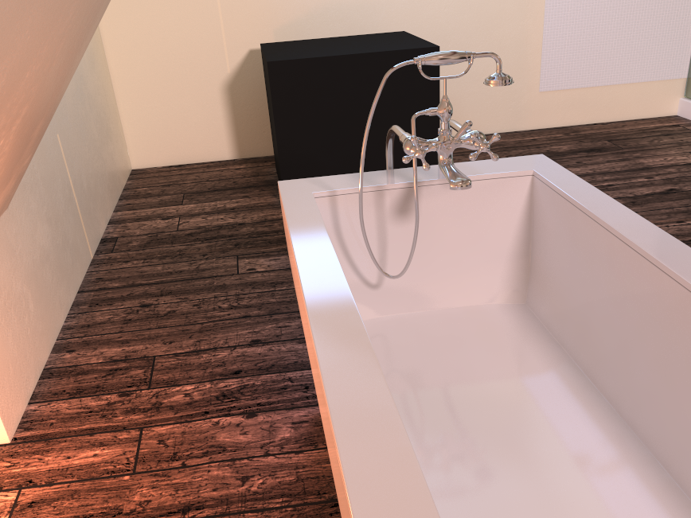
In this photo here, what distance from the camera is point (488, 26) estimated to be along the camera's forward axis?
4713mm

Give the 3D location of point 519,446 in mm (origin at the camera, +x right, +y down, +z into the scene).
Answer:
(366, 395, 1485)

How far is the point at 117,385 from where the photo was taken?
232cm

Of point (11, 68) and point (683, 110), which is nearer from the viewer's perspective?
point (11, 68)

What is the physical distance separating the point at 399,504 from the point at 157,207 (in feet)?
11.1

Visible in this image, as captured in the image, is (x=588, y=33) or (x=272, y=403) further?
(x=588, y=33)

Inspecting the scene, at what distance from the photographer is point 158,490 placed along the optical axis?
1.85m

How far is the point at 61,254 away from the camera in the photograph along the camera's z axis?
2849mm

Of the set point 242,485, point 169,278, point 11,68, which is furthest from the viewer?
point 169,278

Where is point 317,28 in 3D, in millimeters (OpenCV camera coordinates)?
(-182, -1479, 4556)

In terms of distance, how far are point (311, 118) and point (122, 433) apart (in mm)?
2072

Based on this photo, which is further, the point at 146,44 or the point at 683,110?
the point at 683,110

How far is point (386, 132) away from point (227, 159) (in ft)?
4.86

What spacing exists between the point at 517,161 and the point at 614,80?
3343mm

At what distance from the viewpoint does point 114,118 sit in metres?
4.39

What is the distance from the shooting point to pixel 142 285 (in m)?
3.02

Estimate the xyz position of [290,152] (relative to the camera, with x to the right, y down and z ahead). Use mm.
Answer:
(-292, -561, 3722)

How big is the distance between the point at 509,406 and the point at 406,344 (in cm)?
36

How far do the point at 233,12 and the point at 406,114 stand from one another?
1.47m

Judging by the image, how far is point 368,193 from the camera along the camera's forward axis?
6.44 feet

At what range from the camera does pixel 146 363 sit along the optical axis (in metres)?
2.43

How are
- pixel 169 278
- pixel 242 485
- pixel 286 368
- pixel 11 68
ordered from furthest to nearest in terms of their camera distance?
pixel 169 278 → pixel 286 368 → pixel 242 485 → pixel 11 68

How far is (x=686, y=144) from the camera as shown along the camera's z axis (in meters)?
4.48
